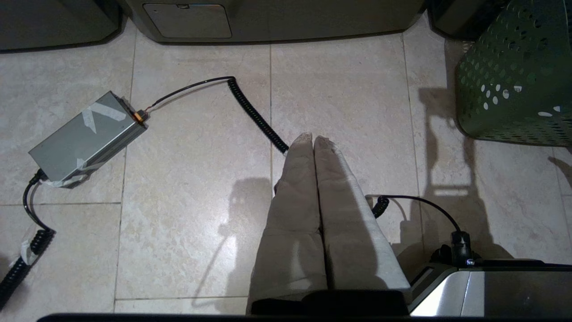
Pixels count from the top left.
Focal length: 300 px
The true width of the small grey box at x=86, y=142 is 110 millimeters.
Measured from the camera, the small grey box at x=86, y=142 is 618 millimeters away.
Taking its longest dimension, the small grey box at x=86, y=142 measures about 218 millimeters.
